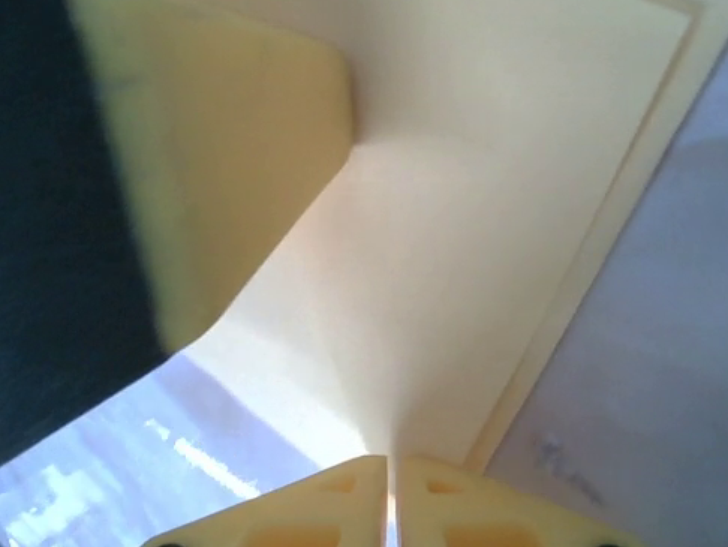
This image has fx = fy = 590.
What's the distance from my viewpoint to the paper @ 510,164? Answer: around 2.8 in
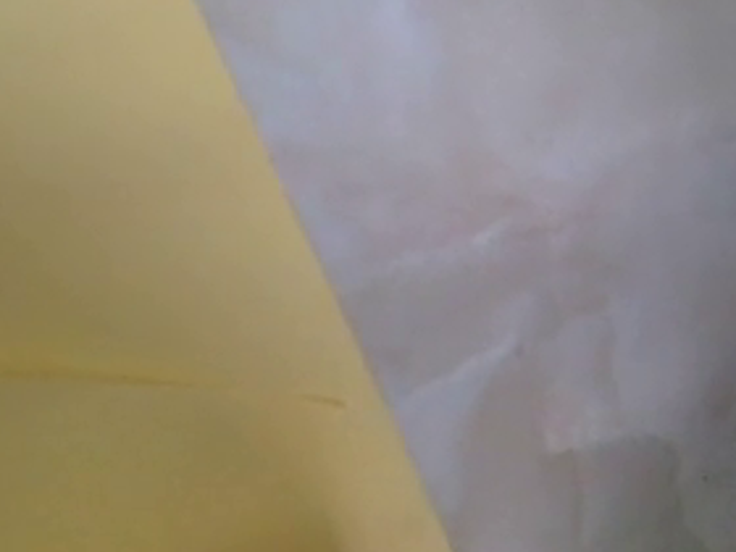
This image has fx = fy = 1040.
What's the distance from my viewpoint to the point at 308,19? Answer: around 3.7 in
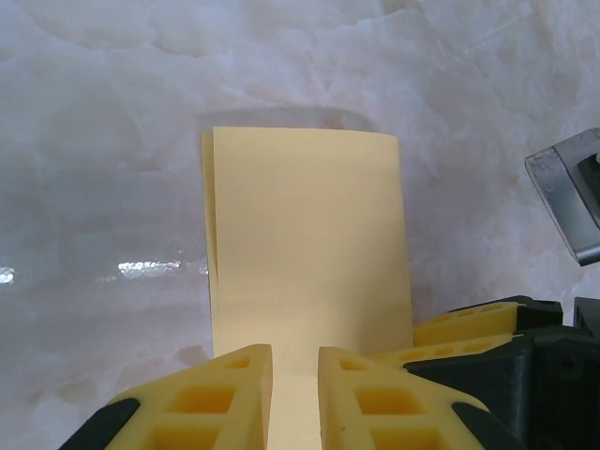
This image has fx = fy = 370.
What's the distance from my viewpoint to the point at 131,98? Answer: around 5.0 in
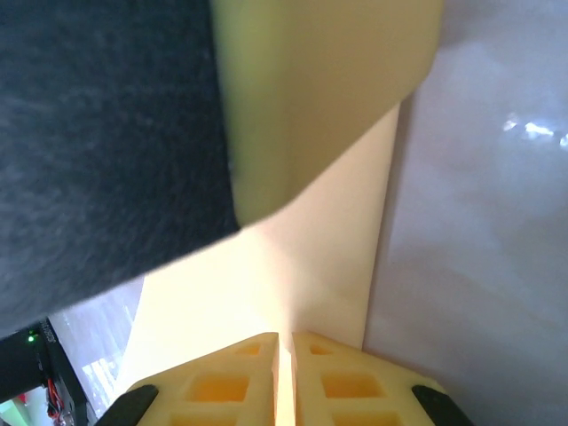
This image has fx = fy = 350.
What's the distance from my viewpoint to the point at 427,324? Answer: around 2.7 in
